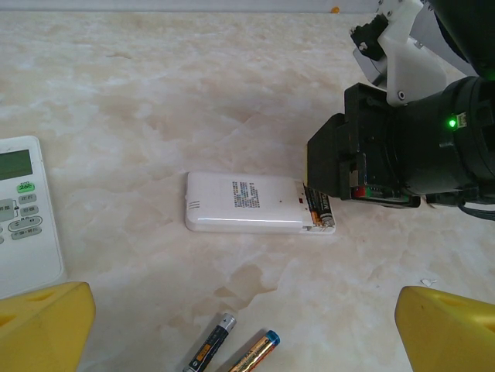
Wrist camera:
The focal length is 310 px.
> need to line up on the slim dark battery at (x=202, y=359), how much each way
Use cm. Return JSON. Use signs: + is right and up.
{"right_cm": -2, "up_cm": -10}
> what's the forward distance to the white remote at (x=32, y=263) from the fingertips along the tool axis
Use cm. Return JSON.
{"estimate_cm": 8}
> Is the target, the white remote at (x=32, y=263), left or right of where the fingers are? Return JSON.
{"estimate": "left"}
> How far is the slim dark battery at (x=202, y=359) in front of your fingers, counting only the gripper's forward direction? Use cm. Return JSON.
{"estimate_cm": 5}
